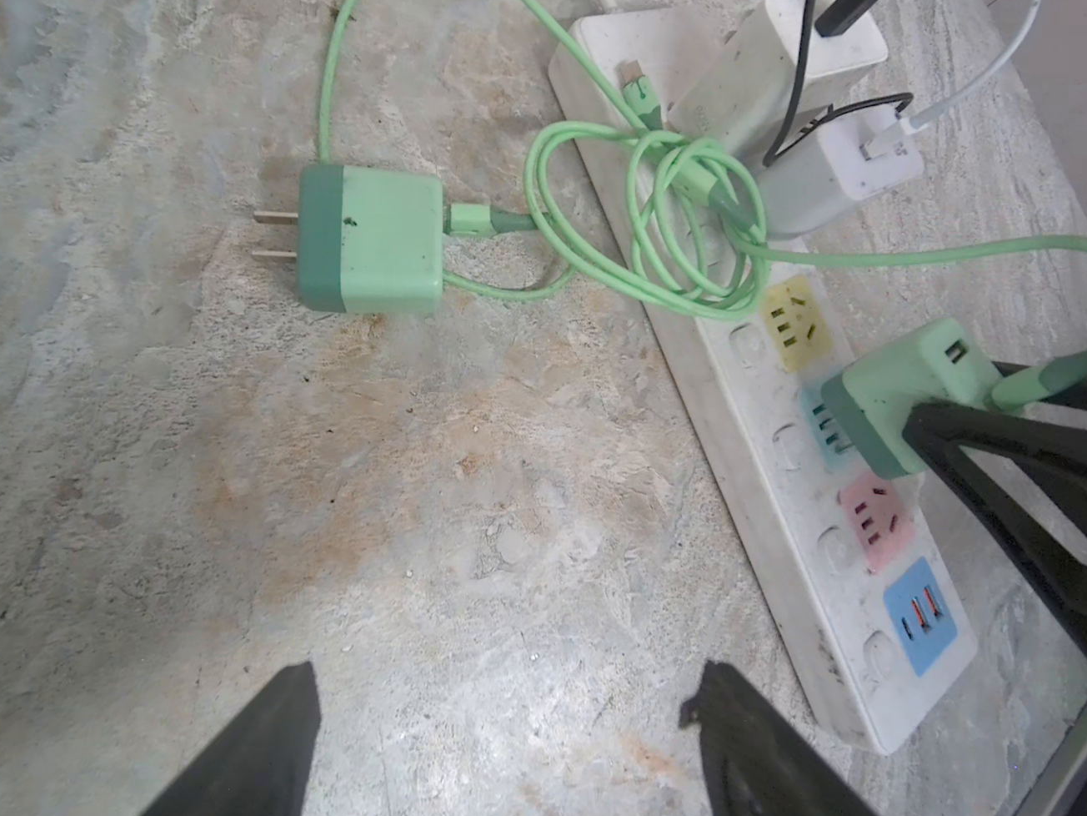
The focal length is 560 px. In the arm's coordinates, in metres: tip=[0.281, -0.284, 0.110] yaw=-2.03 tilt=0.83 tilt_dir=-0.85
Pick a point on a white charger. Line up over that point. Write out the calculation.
White charger: at (821, 177)
Where the gripper would land: (396, 611)
Error right in the picture: about 0.144 m
Error up in the picture: about 0.147 m
Picture right, in the arm's axes = (cos(yaw), sin(yaw)) = (cos(-2.03), sin(-2.03)) = (-0.443, -0.896)
Picture up, in the arm's axes = (-sin(yaw), cos(yaw)) = (0.896, -0.443)
Move = error right * picture right + error up * picture up = 0.144 * (-0.443, -0.896) + 0.147 * (0.896, -0.443) = (0.068, -0.194) m
New position = tip + move = (0.281, -0.284) + (0.068, -0.194) = (0.349, -0.478) m
Length of the move = sqrt(0.068^2 + (-0.194)^2) = 0.206 m
Lined up to begin with (within 0.02 m)? 0.206 >= 0.02, so no
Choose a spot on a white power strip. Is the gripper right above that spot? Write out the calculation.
White power strip: at (865, 625)
Where the gripper would land: (396, 611)
Error right in the picture: about 0.186 m
Error up in the picture: about -0.011 m
Picture right, in the arm's axes = (cos(yaw), sin(yaw)) = (cos(-2.03), sin(-2.03)) = (-0.443, -0.896)
Picture up, in the arm's axes = (-sin(yaw), cos(yaw)) = (0.896, -0.443)
Move = error right * picture right + error up * picture up = 0.186 * (-0.443, -0.896) + (-0.011) * (0.896, -0.443) = (-0.092, -0.162) m
New position = tip + move = (0.281, -0.284) + (-0.092, -0.162) = (0.189, -0.446) m
Length of the move = sqrt((-0.092)^2 + (-0.162)^2) = 0.186 m
Lined up (within 0.02 m)? 0.186 >= 0.02, so no
